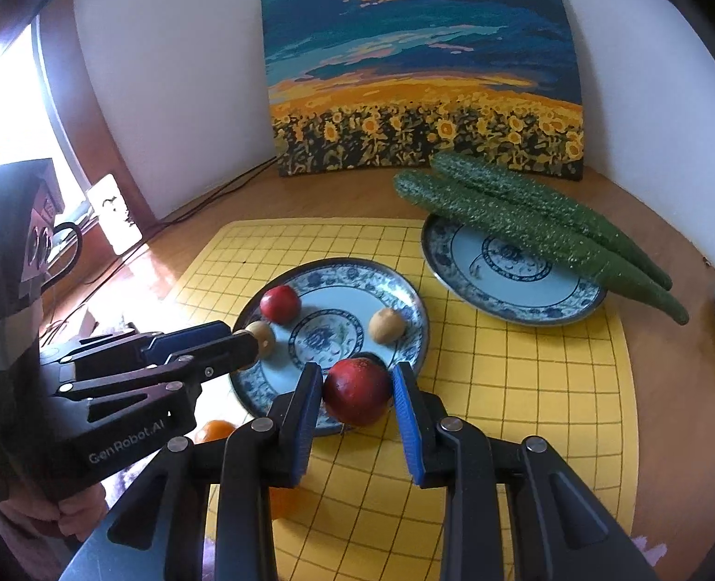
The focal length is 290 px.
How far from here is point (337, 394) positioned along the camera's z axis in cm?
11.4

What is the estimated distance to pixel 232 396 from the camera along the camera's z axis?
0.19 meters

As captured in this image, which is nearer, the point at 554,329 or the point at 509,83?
the point at 554,329

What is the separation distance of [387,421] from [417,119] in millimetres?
378

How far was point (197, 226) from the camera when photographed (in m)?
0.40

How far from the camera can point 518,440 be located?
13.2 centimetres

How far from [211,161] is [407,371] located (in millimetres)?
549

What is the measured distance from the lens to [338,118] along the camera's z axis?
37.5 centimetres

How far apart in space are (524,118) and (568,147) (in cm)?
8.0

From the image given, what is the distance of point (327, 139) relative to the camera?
0.40m

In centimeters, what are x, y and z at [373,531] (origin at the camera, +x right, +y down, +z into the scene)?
(0.9, 13.1, 11.4)

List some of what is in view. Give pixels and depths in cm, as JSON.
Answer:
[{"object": "red fruit", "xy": [357, 392], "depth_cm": 11.2}]

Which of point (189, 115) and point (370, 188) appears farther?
point (189, 115)

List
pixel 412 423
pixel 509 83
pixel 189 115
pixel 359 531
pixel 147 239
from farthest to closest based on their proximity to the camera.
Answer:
pixel 147 239 → pixel 189 115 → pixel 509 83 → pixel 359 531 → pixel 412 423

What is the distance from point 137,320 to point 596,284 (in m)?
0.47

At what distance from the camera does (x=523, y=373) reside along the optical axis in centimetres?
16.0

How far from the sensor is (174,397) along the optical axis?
0.266 ft

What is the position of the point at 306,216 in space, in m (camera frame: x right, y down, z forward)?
(-0.063, -0.092, 0.342)
